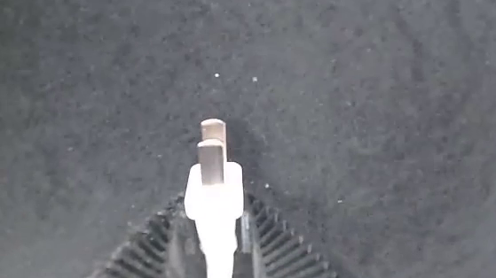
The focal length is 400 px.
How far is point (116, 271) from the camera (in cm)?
9.1
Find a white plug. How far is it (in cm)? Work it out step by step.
Pixel: (216, 207)
Edges: (185, 209), (242, 209)
Size in pixels = 242 - 185 = 57 px
Actual size: about 1.6 cm
Distance = focal length * actual size / size in pixels = 400 * 1.6 / 57 = 11.2 cm
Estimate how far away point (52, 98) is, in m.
0.114
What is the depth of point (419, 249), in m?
0.142
